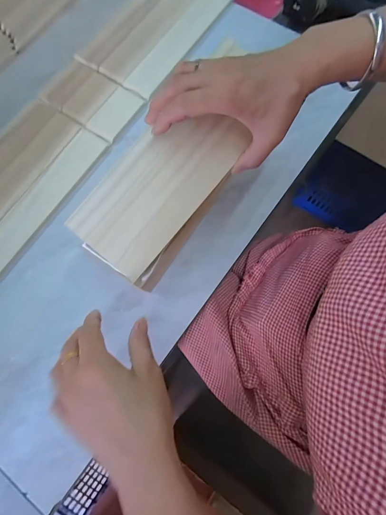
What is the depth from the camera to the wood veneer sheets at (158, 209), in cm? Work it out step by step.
Edges: (229, 117), (103, 261)
Real span parallel to the image plane: about 21.5 cm
Span in the image = sqrt((229 - 103)^2 + (261 - 117)^2) = 191 px
Focal length: about 270 px
Depth = focal length * real span / span in the image = 270 * 21.5 / 191 = 30.4 cm
